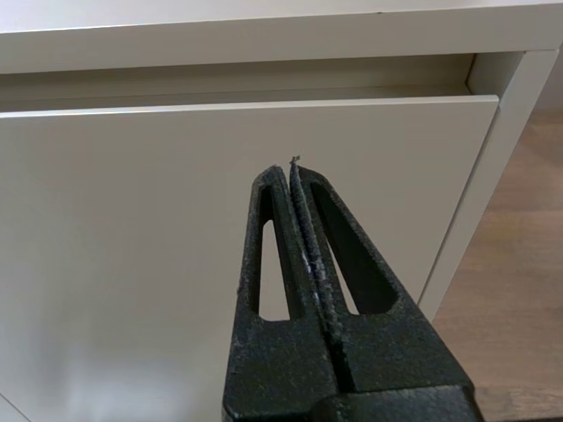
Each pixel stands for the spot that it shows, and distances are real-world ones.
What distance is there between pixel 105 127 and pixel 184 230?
8.5cm

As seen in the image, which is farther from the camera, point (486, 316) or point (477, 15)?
point (486, 316)

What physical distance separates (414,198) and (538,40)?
0.099m

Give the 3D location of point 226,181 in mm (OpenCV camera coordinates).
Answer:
(-32, -17, 253)

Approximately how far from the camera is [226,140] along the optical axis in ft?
0.766

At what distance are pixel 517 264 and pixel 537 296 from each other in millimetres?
83

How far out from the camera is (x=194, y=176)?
248 millimetres

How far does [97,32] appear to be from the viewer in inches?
7.66

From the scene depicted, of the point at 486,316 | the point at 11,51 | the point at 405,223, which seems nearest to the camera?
the point at 11,51

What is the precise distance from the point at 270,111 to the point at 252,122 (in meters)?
0.011

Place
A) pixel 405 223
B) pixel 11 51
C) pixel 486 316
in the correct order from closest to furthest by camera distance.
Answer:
pixel 11 51, pixel 405 223, pixel 486 316

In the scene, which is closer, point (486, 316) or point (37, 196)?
point (37, 196)

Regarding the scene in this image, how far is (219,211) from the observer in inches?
10.58

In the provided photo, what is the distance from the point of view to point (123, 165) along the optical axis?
0.238m

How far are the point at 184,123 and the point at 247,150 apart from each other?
0.037 metres

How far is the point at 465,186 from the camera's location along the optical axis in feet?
0.900

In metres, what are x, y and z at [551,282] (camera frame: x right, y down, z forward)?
(0.606, 0.161, 1.090)

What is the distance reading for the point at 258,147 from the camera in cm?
24.0

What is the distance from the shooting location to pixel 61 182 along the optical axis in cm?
24.1

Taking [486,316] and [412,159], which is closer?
[412,159]

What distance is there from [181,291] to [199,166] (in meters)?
0.122

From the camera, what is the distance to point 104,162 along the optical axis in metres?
0.235

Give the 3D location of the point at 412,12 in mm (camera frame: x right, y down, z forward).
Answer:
(58, -89, 206)
